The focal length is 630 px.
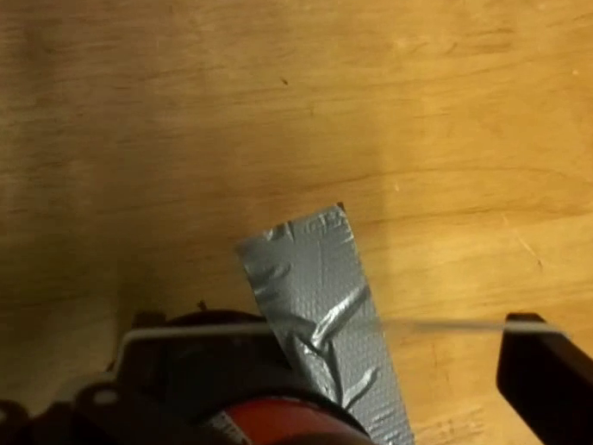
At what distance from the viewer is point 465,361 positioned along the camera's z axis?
0.963 feet

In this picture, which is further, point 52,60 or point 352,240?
point 352,240

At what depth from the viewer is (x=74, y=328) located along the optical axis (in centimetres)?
23.3

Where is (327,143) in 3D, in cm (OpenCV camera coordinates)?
(1.2, -3.2, 26.5)

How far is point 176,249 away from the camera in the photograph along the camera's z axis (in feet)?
0.806

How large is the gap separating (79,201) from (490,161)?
0.584 ft

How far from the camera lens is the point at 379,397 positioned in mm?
279

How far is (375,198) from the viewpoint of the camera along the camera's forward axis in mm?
274

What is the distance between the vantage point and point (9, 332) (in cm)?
22.5

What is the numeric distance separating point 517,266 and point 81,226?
0.635 ft

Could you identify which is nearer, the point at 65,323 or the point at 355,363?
the point at 65,323

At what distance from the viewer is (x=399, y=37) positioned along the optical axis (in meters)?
0.274

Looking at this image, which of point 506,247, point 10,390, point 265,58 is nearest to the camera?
point 10,390

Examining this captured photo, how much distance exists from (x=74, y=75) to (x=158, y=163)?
1.76 inches

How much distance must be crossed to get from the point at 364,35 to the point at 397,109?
0.033 metres

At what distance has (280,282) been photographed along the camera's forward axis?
0.261 m

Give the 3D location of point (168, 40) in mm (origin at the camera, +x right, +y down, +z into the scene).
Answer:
(-49, -69, 240)

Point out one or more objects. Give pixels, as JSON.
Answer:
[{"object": "rubber band", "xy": [196, 332]}]
